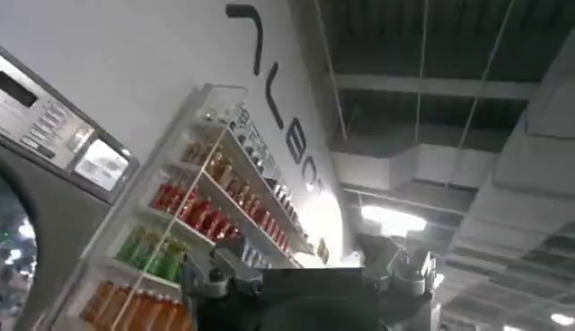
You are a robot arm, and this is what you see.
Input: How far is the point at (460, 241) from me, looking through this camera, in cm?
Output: about 600.4 centimetres
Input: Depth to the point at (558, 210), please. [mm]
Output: about 4099 millimetres
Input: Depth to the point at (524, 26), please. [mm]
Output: about 3263 millimetres
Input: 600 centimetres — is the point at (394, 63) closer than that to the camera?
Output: yes
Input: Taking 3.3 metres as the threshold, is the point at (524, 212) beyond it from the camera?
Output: yes
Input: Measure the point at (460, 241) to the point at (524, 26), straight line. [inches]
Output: about 164.1 inches
